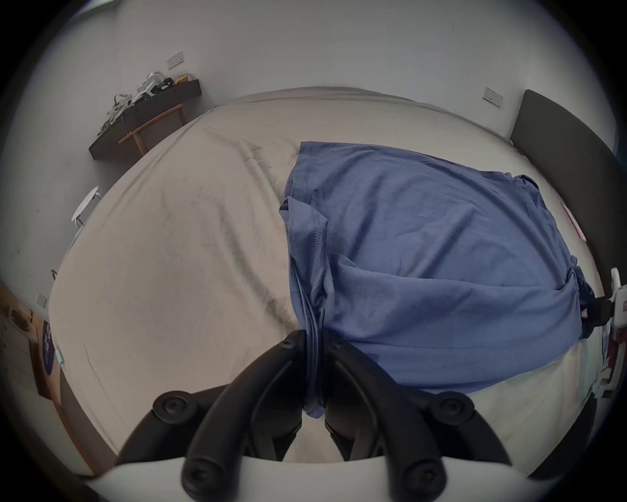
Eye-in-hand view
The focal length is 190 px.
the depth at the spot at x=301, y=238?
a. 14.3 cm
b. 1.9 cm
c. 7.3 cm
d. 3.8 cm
a.
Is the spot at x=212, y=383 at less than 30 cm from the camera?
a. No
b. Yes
b.
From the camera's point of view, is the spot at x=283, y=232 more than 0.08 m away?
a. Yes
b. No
a.
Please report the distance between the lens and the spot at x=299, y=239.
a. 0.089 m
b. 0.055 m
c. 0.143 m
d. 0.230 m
c.
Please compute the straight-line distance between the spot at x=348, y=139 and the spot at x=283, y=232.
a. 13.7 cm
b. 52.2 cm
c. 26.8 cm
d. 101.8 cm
c.
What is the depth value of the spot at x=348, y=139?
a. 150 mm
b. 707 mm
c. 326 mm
c.
